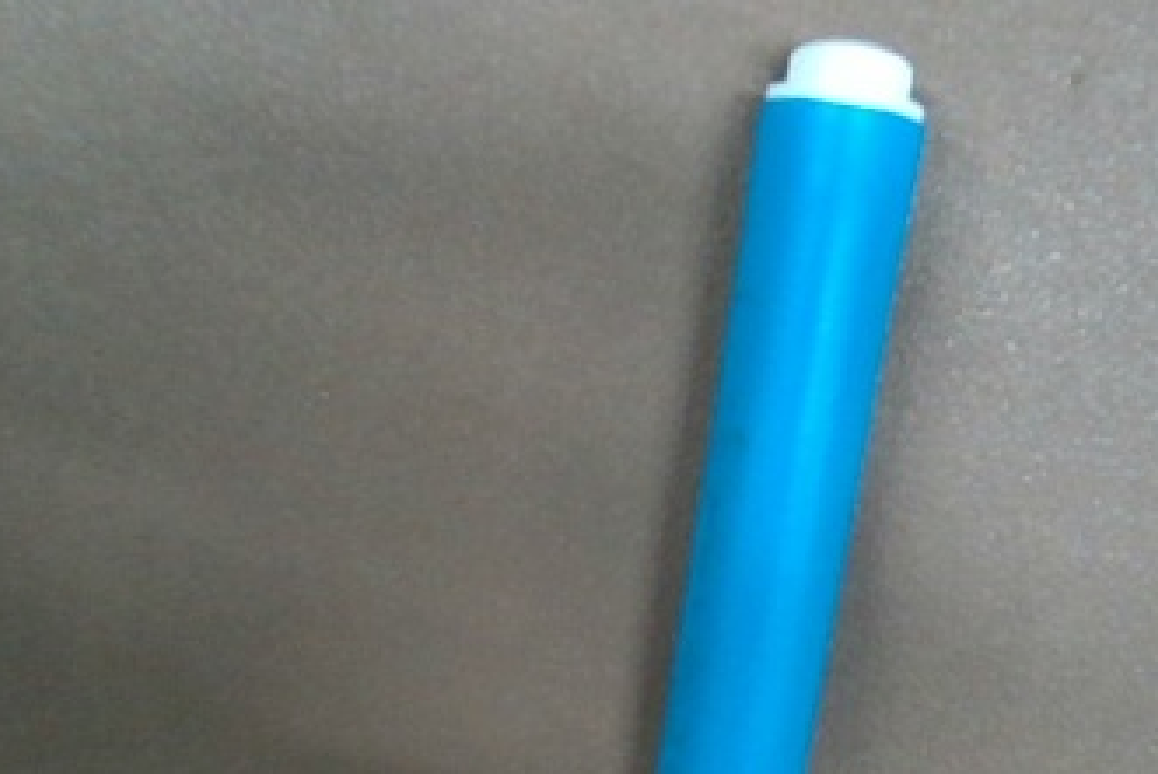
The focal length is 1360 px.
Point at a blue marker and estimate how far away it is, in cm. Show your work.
Pixel: (844, 127)
Edges: (676, 660), (821, 685)
Size in pixels = sqrt((821 - 676)^2 + (685 - 660)^2) = 147 px
Actual size: about 1.4 cm
Depth = focal length * actual size / size in pixels = 1360 * 1.4 / 147 = 13.0 cm
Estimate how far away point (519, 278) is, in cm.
13.7
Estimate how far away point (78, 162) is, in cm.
13.6
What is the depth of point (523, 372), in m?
0.139
